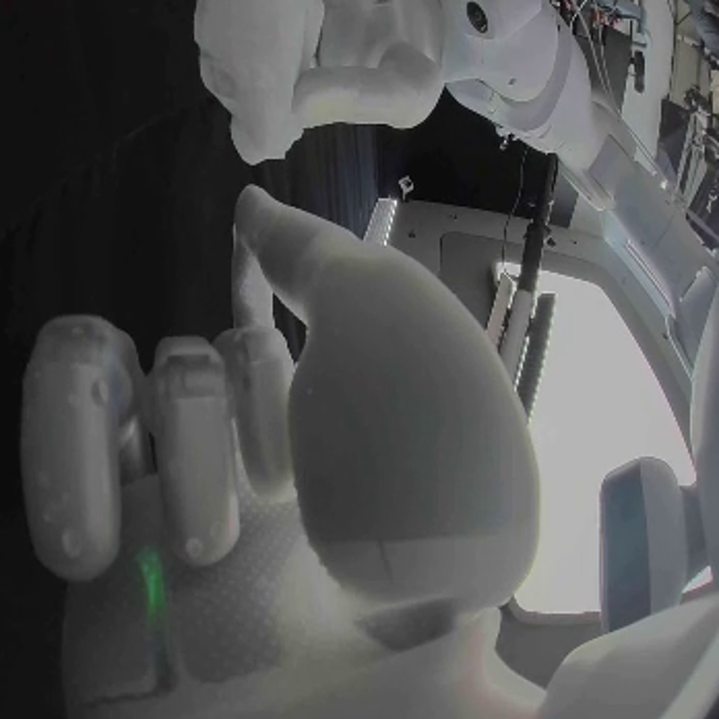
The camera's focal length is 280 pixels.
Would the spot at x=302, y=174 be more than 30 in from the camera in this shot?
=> yep
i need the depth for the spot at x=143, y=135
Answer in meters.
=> Relative to the camera, the spot at x=143, y=135 sits at a depth of 0.358 m.
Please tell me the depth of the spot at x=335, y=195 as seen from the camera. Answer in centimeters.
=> The spot at x=335, y=195 sits 157.7 cm from the camera.
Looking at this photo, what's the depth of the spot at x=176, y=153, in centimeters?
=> The spot at x=176, y=153 has a depth from the camera of 45.5 cm.
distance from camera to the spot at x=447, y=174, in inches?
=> From the lens, the spot at x=447, y=174 is about 97.7 in away.
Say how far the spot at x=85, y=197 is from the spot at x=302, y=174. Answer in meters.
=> Going straight from the spot at x=85, y=197 to the spot at x=302, y=174 covers 0.965 m.
